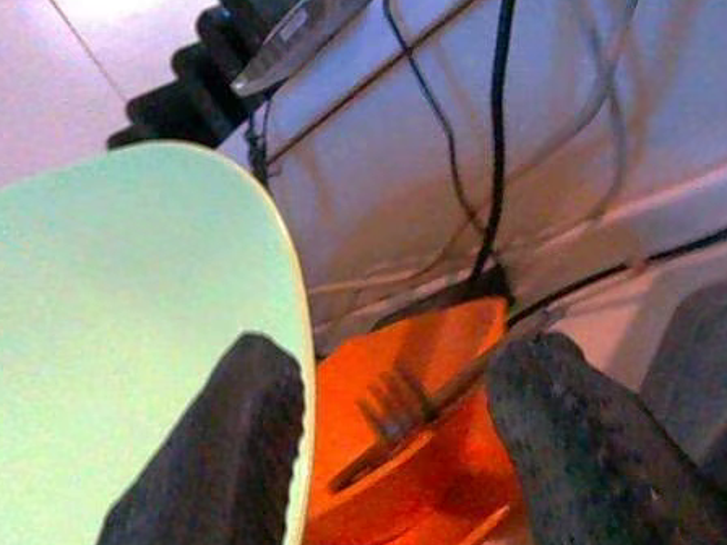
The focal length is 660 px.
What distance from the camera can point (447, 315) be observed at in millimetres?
365

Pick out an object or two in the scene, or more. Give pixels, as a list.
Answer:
- fork [406, 401]

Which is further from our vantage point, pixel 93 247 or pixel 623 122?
pixel 623 122

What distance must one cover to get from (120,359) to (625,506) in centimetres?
15.3

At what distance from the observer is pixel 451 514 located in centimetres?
29.2

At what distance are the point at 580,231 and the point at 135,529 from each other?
0.393 m

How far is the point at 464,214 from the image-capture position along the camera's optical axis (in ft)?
1.470

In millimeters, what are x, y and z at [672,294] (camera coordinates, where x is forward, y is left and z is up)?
(344, -164, -12)

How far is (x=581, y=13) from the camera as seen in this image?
33.6cm

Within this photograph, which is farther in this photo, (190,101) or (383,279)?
(190,101)

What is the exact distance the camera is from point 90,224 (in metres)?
0.191

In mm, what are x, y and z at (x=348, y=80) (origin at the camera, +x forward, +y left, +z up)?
(438, 11, 129)

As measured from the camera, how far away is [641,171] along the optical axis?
378mm

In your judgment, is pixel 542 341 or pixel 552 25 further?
pixel 552 25

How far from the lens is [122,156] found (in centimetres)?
18.5

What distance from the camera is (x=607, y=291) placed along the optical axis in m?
0.396

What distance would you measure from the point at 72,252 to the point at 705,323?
0.895 ft

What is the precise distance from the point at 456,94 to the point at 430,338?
0.149 m
